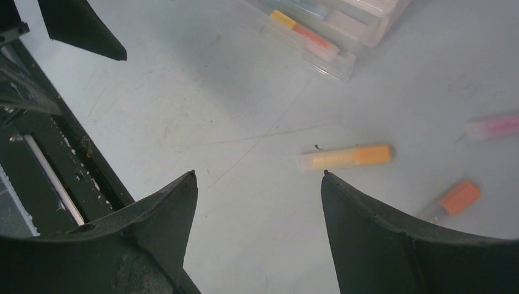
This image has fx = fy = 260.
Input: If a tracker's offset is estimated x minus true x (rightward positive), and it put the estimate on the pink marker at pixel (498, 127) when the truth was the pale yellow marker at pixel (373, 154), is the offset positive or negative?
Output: positive
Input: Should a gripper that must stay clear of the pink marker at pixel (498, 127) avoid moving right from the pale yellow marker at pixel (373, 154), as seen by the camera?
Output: yes
